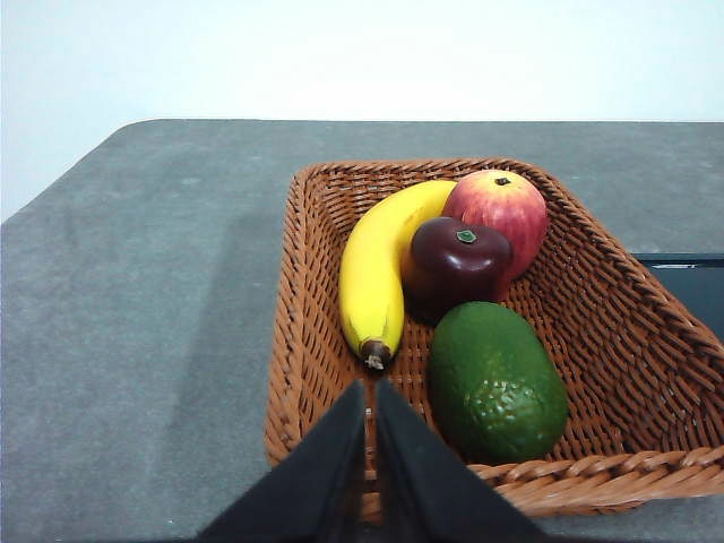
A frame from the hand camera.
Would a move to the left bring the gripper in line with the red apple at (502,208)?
No
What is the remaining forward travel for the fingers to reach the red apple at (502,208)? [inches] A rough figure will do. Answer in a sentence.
Depth-wise, along the approach, the red apple at (502,208) lies in front of the fingers by 8 in.
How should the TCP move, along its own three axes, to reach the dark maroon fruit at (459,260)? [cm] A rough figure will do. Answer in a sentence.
In the gripper's frame, the offset from the fingertips to the dark maroon fruit at (459,260) is 5 cm to the right, 2 cm down and 16 cm forward.
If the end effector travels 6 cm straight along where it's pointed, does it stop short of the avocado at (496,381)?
Yes
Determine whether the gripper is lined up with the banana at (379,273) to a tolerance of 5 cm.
Yes
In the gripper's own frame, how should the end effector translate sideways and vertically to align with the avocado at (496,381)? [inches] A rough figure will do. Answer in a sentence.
To center the avocado at (496,381) on the tool axis, the gripper moves 2 in to the right and 2 in down.
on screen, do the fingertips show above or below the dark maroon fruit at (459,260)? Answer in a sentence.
The fingertips appear below the dark maroon fruit at (459,260) in the image.
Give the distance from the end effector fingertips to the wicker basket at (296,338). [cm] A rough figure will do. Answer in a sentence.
From the end effector fingertips to the wicker basket at (296,338) it is 11 cm.
